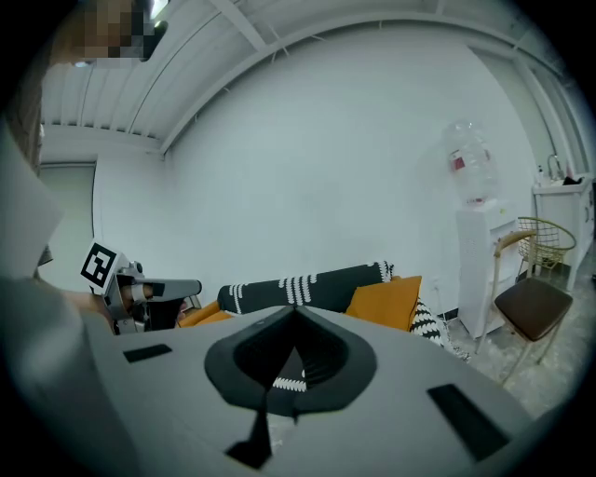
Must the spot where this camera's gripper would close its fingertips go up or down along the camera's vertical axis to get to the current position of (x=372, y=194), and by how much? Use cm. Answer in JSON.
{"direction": "up", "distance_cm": 33.1}

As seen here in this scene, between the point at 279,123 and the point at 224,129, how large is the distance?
27.13 inches

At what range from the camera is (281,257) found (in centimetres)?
112.1

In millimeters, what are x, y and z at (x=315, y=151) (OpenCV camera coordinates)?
(154, -618, 919)

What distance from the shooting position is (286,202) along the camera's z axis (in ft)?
3.441

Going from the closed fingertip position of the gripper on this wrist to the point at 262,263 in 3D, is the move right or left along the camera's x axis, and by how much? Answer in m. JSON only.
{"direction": "left", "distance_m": 0.270}

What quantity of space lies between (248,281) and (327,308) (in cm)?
78.1

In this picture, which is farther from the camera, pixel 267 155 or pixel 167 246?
pixel 167 246

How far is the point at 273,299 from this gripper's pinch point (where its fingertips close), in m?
1.105

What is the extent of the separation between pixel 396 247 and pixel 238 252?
1.292 m

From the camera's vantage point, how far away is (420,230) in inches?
28.99

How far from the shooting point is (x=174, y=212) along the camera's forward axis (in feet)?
5.647

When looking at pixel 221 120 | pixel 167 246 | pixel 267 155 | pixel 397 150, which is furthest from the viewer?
pixel 167 246

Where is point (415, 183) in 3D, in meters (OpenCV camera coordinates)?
(0.786, -0.342, 0.710)

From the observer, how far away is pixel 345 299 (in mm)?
857

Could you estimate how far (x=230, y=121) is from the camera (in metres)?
1.168

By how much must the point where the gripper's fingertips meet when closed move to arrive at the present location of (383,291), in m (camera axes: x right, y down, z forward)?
(0.451, 0.217, 0.500)

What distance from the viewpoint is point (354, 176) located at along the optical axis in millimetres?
852

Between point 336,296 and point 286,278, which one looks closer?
point 336,296

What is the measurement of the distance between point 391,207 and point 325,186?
46.1 centimetres

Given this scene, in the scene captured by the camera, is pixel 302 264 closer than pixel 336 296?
No

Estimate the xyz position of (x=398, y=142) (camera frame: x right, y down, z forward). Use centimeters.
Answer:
(69.4, -63.2, 70.5)

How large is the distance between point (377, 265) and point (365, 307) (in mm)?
354

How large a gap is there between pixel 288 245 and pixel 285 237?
6.9cm

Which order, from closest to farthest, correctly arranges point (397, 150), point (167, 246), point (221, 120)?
point (397, 150), point (221, 120), point (167, 246)

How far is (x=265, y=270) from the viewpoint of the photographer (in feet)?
3.916

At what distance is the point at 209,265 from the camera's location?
149.6cm
